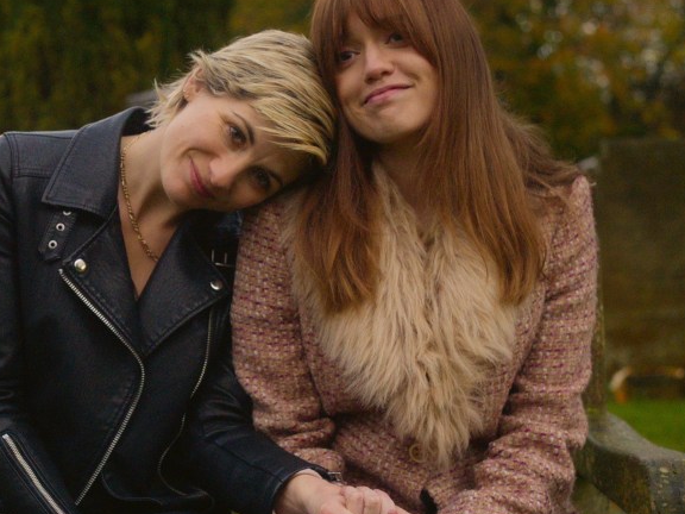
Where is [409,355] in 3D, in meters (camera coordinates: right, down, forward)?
(0.14, 0.20, 2.73)

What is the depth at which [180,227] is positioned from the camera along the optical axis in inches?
113

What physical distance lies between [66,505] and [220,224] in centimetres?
72

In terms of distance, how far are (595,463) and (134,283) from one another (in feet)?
3.55

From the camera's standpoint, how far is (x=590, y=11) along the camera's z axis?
2142cm

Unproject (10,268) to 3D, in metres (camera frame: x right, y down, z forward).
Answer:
(-0.69, 0.02, 2.74)

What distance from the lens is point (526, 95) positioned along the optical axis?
2144cm

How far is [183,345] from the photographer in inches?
111

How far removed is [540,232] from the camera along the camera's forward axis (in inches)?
111

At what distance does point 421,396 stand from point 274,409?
321 millimetres

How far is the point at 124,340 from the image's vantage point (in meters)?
2.74

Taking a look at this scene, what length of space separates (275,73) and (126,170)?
17.2 inches

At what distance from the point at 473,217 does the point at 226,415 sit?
26.6 inches

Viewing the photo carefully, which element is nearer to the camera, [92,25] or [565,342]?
[565,342]

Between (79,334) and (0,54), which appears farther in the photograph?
(0,54)

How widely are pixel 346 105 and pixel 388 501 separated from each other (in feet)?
2.85

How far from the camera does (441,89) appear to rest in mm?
2811

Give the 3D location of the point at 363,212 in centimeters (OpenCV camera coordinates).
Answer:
(4, -10, 283)

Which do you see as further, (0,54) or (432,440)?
(0,54)

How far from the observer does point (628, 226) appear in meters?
9.24

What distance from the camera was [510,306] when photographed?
9.15 ft
